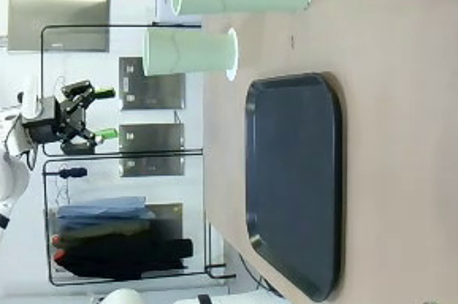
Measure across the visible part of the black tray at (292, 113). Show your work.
Real size ~ 26.2 cm
Edge pixels: (293, 76), (293, 284)
Size in the image = 284 - 76 = 208 px
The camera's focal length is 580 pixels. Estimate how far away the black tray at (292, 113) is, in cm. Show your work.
Distance from the camera = focal length * real size / size in the image = 580 * 26.2 / 208 = 73.1 cm
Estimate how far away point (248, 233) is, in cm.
90.8
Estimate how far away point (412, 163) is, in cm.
46.9
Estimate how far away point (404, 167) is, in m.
0.484
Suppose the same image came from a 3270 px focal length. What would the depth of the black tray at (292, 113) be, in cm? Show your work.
Distance from the camera = focal length * real size / size in the image = 3270 * 26.2 / 208 = 411.9 cm
